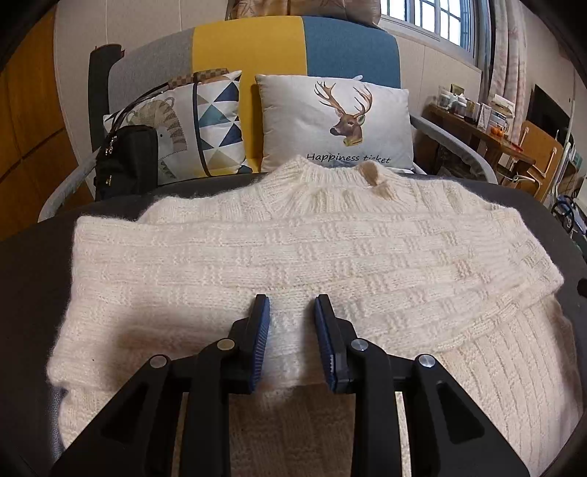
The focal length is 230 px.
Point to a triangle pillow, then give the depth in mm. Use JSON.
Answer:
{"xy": [206, 125], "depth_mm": 517}

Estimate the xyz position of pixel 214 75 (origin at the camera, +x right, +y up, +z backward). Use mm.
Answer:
(-216, 489, -489)

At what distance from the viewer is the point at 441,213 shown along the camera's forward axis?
18.3cm

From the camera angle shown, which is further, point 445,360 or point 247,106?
point 247,106

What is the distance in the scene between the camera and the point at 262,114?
61.4 cm

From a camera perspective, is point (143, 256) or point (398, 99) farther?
point (398, 99)

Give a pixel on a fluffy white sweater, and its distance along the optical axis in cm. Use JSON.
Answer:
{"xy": [294, 250], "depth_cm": 14.1}

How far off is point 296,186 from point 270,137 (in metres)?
0.462

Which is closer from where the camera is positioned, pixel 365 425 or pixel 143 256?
pixel 365 425

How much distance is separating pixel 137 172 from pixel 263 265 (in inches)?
20.19

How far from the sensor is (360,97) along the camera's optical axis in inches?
21.14

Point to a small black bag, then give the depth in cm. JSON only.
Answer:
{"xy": [125, 161], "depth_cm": 44.0}

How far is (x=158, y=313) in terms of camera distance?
0.102m

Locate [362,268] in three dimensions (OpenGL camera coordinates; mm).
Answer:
(44, -14, -131)

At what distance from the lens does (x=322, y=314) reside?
0.098 m

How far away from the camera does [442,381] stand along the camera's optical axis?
5.1 cm

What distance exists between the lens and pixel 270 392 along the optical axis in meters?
0.086

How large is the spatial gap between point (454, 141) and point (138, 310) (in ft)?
2.488

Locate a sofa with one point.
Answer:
(253, 48)

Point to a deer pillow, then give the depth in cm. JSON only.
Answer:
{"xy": [336, 123], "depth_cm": 55.0}

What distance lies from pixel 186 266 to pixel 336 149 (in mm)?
575

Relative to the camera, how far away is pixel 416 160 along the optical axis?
1095 millimetres
